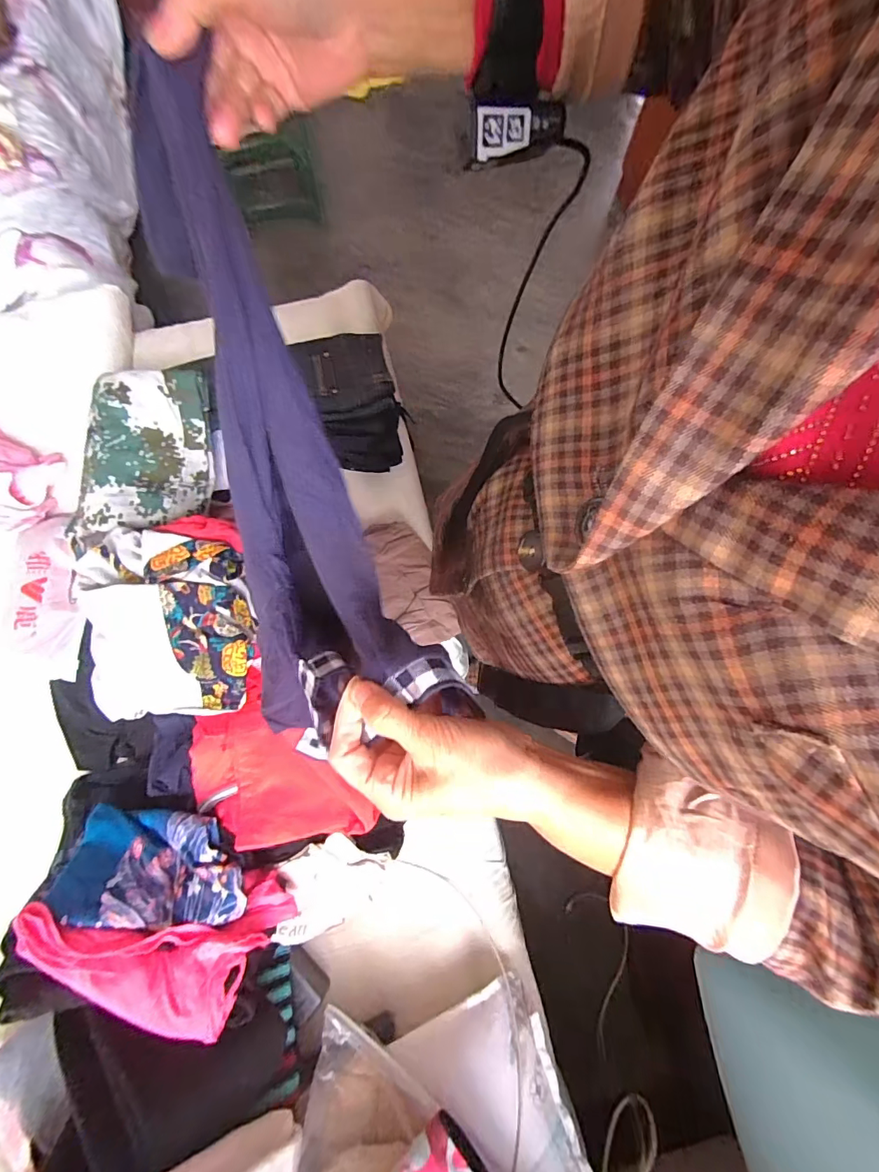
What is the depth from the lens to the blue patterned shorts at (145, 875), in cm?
60.6
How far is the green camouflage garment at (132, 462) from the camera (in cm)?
71.5
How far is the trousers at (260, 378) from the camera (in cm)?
31.8
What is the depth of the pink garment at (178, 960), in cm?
54.5
